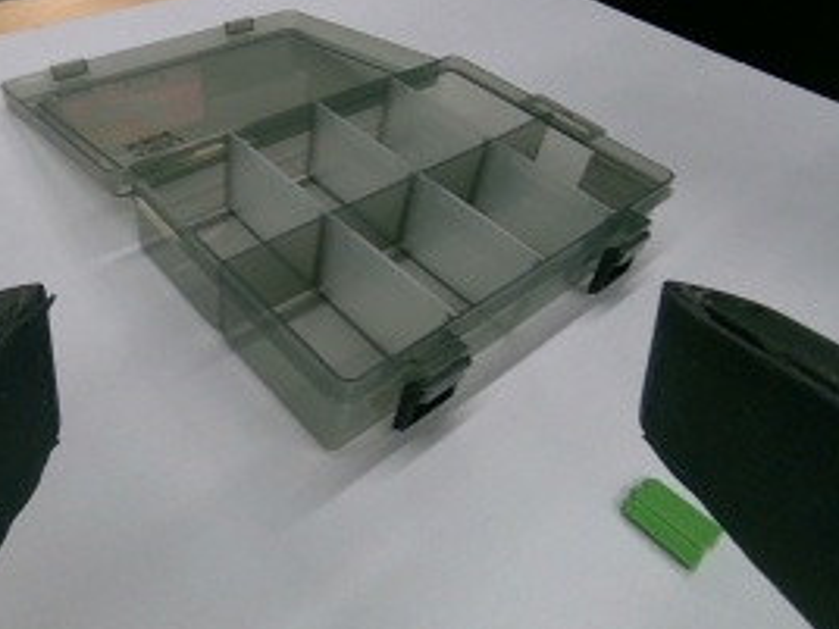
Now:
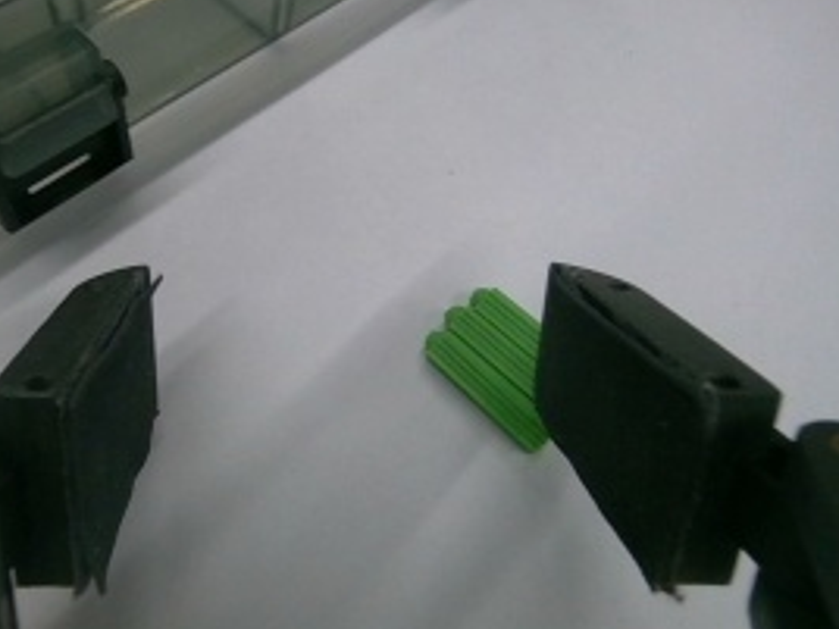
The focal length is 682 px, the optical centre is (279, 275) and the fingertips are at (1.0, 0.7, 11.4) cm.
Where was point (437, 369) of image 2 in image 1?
[629, 519]
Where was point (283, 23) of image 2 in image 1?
[512, 324]
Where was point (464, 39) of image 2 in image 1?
[612, 334]
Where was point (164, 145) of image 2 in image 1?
[462, 389]
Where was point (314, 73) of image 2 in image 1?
[531, 351]
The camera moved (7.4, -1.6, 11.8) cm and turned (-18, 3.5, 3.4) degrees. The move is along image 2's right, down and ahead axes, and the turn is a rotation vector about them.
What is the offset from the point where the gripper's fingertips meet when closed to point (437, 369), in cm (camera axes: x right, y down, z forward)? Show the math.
Match in image 1: (629, 519)
Lens distortion: small
With the camera's turn undone = (629, 519) rotated by (18, -3.5, -3.4) degrees = (568, 274)
Parallax in x = 568 − 437 = 131 px
Pixels from centre = 568 − 279 = 289 px
Depth = (focal length × move right − pixels from centre × move ahead) ÷ parallax = (682 × 7.4 − 289 × 11.8) ÷ 131 = (5046.8 − 3410.2) ÷ 131 = 1636.6 ÷ 131 = 12.5 cm
Right of the camera = (x − centre x) × depth ÷ focal length = (437 − 279) × 12.5 ÷ 682 = 2.9 cm
Down from the camera = (y − centre y) × depth ÷ focal length = (369 − 275) × 12.5 ÷ 682 = 1.7 cm
Offset = (right, down, depth) − fingertips = (2.9, 1.7, 12.5) − (1.0, 0.7, 11.4) = (1.9, 1.0, 1.1) cm
Between the fingers? maybe
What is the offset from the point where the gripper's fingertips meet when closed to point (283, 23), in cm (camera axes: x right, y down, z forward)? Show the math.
Match in image 1: (512, 324)
Lens distortion: small
With the camera's turn undone = (512, 324) rotated by (18, -3.5, -3.4) degrees = (468, 94)
Parallax in x = 468 − 283 = 185 px
Pixels from centre = 468 − 279 = 189 px
Depth = (focal length × move right − pixels from centre × move ahead) ÷ parallax = (682 × 7.4 − 189 × 11.8) ÷ 185 = (5046.8 − 2230.2) ÷ 185 = 2816.6 ÷ 185 = 15.2 cm
Right of the camera = (x − centre x) × depth ÷ focal length = (283 − 279) × 15.2 ÷ 682 = 0.1 cm
Down from the camera = (y − centre y) × depth ÷ focal length = (23 − 275) × 15.2 ÷ 682 = -5.6 cm
Offset = (right, down, depth) − fingertips = (0.1, -5.6, 15.2) − (1.0, 0.7, 11.4) = (-0.9, -6.3, 3.8) cm
Between the fingers? no
